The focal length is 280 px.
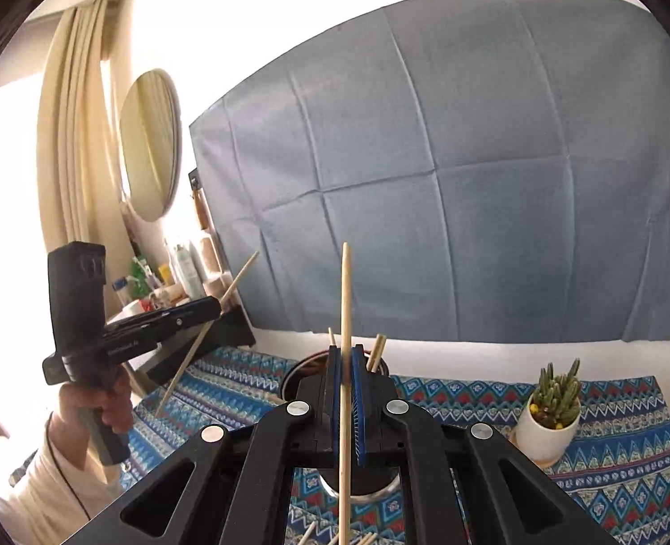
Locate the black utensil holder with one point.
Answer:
(296, 378)

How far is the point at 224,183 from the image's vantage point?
62.3cm

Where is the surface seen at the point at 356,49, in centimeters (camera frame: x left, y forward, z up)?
(-3.3, 34.7, 37.5)

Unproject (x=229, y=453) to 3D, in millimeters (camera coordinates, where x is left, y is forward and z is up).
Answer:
(30, 60, -50)

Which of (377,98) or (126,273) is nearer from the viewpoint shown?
(377,98)

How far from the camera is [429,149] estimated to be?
0.37 m

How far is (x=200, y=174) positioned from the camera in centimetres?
66.0

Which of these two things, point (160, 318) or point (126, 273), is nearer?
point (160, 318)

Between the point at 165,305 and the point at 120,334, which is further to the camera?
the point at 165,305

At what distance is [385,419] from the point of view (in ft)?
0.24

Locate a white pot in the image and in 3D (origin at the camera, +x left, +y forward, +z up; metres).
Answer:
(551,418), at (-0.232, 0.193, -0.153)

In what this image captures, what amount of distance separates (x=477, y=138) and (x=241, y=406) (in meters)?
0.60

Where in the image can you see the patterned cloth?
(609, 436)

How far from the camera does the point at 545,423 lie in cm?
19.4

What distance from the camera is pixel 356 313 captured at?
56.4 cm

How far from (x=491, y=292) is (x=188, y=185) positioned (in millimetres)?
810

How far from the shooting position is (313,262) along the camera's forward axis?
56.7cm

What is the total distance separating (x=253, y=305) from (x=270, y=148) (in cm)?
43.1

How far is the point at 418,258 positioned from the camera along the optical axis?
44.4 cm

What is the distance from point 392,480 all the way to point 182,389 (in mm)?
520
